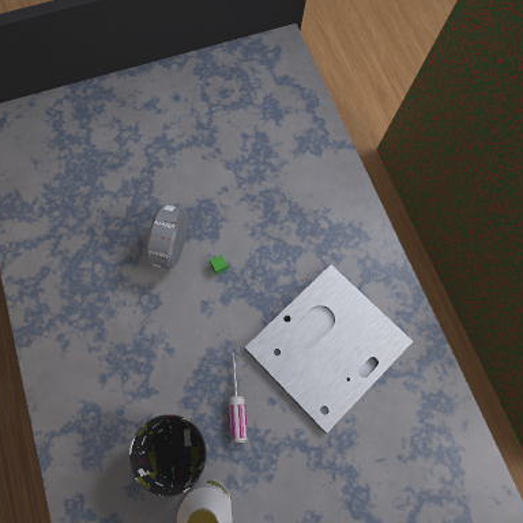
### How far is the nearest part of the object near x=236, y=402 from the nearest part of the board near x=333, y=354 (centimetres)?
1.5 centimetres.

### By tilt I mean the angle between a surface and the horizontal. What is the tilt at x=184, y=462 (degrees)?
0 degrees.

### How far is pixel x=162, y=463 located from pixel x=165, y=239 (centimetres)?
28.3 centimetres.

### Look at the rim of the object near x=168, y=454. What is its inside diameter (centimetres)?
8.4 centimetres.

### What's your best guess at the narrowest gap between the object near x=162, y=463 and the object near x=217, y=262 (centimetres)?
19.9 centimetres.

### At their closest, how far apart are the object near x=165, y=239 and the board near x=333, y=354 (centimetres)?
14.3 centimetres.

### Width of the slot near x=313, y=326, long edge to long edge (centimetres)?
3.7 centimetres.

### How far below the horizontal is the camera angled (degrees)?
71 degrees.

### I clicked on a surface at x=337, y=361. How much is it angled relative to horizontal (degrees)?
0 degrees.

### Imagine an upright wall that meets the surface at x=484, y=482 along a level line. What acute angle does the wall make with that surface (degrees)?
90 degrees.

